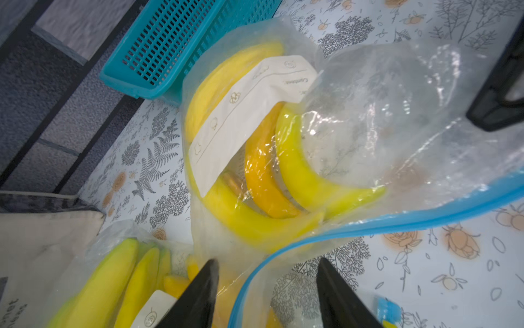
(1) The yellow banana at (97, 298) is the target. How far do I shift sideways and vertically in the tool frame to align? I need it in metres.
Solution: Move 0.161m to the left and 0.101m down.
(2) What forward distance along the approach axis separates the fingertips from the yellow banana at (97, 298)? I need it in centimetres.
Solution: 4.0cm along the approach axis.
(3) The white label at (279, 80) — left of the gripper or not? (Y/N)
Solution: N.
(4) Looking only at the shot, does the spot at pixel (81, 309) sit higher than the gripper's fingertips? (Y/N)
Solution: N.
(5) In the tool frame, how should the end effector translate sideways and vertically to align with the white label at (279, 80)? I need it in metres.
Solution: The gripper should go 0.012m to the right and 0.076m up.
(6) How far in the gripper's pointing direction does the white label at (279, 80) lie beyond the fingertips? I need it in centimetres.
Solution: That'd be 9.9cm.
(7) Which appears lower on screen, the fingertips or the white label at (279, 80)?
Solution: In the 2D image, the fingertips appear lower than the white label at (279, 80).
